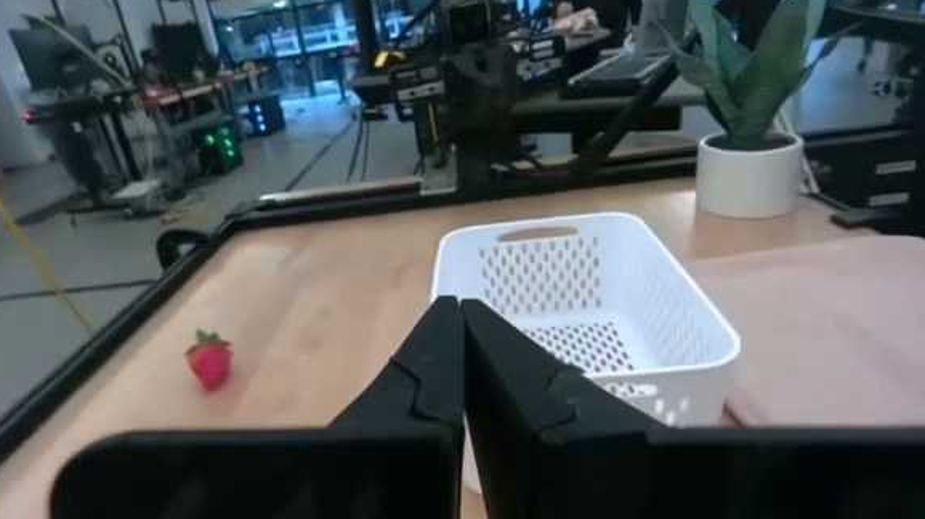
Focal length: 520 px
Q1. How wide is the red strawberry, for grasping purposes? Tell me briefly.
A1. The red strawberry: about 3.4 cm.

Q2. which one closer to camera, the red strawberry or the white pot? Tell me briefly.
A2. The red strawberry.

